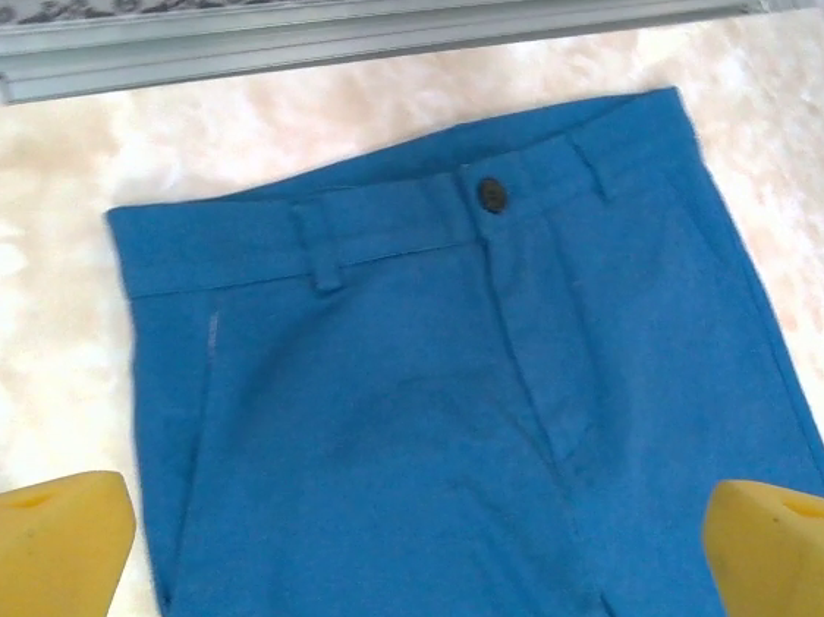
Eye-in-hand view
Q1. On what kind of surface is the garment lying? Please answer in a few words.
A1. A pale, mottled, marble-like surface

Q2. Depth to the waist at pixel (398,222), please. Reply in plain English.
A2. 29.8 centimeters from the camera.

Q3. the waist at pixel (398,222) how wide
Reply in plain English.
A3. Something like 5.9 centimeters.

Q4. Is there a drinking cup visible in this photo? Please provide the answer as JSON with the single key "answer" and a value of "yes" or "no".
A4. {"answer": "no"}

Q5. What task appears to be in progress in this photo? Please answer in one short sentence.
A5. The gripper appears to be positioned to handle or fold a pair of blue trousers or shorts.

